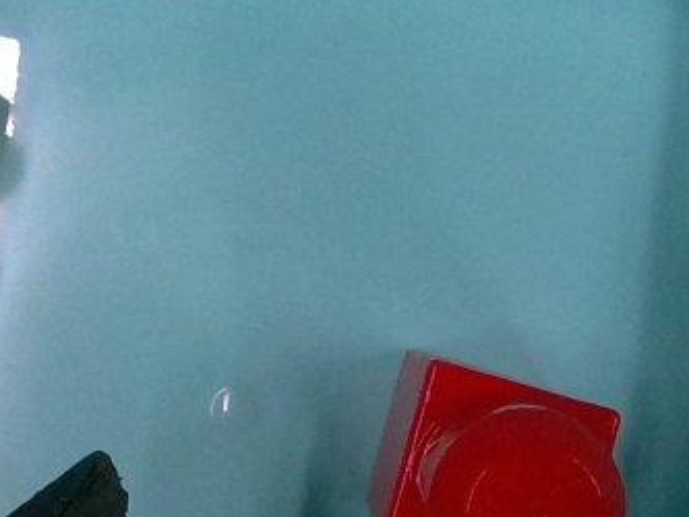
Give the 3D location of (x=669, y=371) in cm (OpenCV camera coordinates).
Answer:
(6.6, 2.3, 16.6)

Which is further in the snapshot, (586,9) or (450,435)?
(586,9)

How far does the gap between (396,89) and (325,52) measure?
1.6cm

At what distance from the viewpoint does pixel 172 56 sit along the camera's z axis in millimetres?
167

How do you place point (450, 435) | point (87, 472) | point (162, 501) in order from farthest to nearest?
point (162, 501), point (450, 435), point (87, 472)

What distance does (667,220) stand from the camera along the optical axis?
6.60 inches

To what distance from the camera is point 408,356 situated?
15.8 centimetres

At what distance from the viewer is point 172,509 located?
161 mm

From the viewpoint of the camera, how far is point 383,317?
0.164 metres

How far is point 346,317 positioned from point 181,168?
0.044 m

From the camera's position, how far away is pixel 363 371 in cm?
16.3

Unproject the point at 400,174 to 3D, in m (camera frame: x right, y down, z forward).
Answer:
(0.011, -0.017, 0.166)

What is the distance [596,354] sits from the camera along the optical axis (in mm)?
165

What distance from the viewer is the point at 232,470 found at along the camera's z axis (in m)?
0.162

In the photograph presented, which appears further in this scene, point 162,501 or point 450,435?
point 162,501

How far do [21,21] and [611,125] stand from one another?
11.9 cm

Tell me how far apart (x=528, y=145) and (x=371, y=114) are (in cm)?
3.2

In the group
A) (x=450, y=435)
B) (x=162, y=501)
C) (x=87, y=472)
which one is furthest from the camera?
(x=162, y=501)

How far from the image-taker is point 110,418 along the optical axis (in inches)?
6.37

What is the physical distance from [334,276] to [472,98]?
0.150ft

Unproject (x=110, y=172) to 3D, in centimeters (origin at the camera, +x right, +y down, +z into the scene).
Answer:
(-4.5, -1.7, 16.5)

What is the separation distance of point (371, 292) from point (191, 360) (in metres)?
0.037

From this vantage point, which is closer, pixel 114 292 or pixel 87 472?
pixel 87 472
